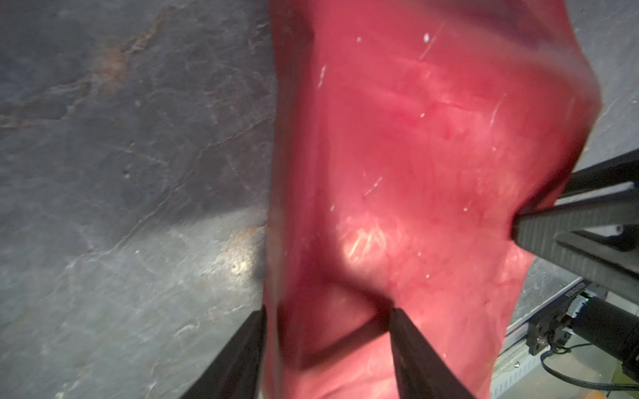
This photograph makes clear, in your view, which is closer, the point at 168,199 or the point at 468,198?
the point at 468,198

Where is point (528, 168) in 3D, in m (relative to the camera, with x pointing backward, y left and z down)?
(-0.100, -0.091, -0.012)

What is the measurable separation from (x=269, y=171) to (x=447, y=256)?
0.341 ft

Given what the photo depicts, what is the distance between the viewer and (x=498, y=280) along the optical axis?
0.118m

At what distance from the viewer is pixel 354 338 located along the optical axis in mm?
90

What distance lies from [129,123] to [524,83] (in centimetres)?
17.1

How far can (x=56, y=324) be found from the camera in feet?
0.393

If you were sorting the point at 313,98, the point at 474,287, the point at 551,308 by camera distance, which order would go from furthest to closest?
the point at 551,308, the point at 474,287, the point at 313,98

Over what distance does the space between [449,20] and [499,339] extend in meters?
0.155

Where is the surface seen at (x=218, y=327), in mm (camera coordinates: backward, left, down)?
(-153, 72, 83)

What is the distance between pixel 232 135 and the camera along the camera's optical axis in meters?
0.126

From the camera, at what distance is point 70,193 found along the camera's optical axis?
0.108m

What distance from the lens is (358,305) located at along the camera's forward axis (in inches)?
3.40

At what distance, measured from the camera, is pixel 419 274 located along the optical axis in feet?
0.315

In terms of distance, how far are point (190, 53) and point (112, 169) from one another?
2.60 inches

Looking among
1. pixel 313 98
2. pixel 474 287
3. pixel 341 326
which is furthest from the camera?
pixel 474 287

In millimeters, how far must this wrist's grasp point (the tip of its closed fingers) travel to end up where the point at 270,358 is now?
26

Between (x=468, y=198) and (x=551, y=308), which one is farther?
(x=551, y=308)

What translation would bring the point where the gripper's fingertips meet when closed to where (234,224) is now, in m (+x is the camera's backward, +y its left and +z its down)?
(-0.045, 0.054, -0.034)

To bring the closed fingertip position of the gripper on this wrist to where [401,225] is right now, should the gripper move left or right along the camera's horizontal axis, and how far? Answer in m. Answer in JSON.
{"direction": "right", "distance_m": 0.030}

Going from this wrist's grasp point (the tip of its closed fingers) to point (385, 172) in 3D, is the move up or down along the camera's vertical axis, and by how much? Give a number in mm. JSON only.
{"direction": "up", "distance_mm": 59}

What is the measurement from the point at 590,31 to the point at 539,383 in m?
0.512

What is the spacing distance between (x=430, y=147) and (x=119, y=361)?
0.203 meters

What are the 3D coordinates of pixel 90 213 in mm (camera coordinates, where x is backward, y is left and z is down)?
(-113, 117, 8)

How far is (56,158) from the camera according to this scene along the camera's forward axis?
4.07 inches

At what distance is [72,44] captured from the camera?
9.6 centimetres

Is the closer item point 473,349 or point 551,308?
point 473,349
